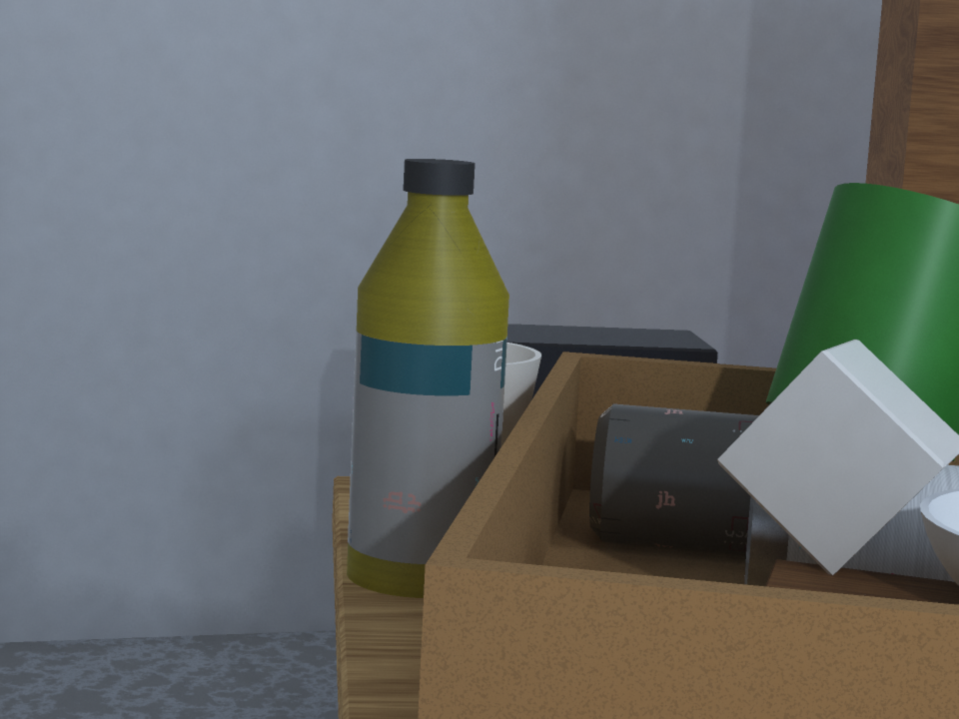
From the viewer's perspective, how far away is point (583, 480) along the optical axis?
2.947 ft

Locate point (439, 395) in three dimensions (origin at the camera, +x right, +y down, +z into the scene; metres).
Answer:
(-0.017, 0.015, 0.700)

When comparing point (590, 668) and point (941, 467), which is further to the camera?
point (941, 467)

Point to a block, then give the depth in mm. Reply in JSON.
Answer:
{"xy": [840, 452], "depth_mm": 619}

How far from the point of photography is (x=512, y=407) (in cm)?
84.7

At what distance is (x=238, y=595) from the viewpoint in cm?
328.7

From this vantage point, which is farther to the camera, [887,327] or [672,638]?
[887,327]

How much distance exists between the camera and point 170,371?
3.173 m

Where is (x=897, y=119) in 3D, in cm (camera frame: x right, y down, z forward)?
(53.2, -30.6, 214.5)

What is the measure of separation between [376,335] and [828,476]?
19.8 cm

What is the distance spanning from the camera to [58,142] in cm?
304.7

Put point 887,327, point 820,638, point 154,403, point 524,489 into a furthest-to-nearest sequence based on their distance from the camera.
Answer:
point 154,403, point 887,327, point 524,489, point 820,638

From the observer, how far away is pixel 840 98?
341.4cm

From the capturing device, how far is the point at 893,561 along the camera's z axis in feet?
2.233

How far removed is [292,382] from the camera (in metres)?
3.236

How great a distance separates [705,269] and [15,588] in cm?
148.4

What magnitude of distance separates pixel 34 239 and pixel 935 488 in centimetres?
259.3

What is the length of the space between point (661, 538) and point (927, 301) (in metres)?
0.161
